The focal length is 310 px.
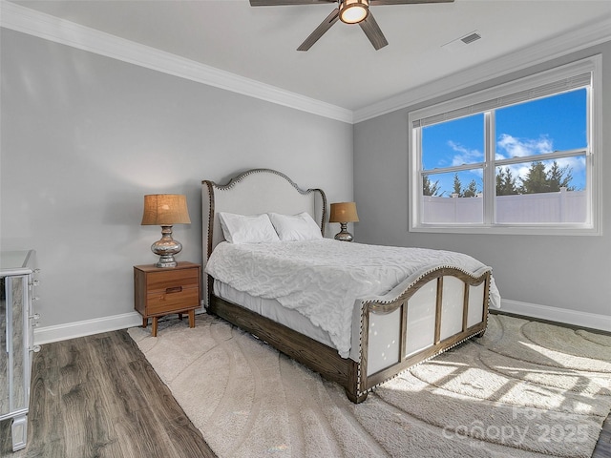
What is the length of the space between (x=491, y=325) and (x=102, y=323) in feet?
12.1

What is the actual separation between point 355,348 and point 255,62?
316 centimetres

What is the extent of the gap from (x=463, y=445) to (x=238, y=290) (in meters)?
1.97

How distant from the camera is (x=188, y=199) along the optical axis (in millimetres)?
3521

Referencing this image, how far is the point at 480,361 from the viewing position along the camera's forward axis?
7.47 feet

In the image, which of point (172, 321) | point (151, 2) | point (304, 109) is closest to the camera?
point (151, 2)

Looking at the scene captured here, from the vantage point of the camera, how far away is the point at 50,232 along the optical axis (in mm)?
2721

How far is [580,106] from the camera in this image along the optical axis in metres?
3.08

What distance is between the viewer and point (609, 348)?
8.11 ft

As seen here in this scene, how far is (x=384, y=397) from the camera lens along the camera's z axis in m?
1.82

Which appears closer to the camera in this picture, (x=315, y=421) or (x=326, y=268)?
(x=315, y=421)

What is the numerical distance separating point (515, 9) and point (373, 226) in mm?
2997

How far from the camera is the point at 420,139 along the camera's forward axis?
4.41m

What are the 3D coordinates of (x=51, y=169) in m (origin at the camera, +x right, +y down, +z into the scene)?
(-2.21, -0.52, 2.73)

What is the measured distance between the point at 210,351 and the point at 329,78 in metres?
3.34

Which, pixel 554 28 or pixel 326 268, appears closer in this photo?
pixel 326 268

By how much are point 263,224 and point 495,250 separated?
2677 mm

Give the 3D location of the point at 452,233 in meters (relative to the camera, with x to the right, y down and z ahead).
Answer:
(1.87, 0.05, 3.98)

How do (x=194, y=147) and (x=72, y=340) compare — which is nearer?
(x=72, y=340)

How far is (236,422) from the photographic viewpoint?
5.23 feet

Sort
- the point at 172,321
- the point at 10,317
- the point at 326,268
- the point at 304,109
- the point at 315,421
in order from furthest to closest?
1. the point at 304,109
2. the point at 172,321
3. the point at 326,268
4. the point at 315,421
5. the point at 10,317

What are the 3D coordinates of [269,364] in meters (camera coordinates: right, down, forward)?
(-0.25, 0.96, 2.22)

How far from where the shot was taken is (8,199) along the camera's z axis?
2.55 metres
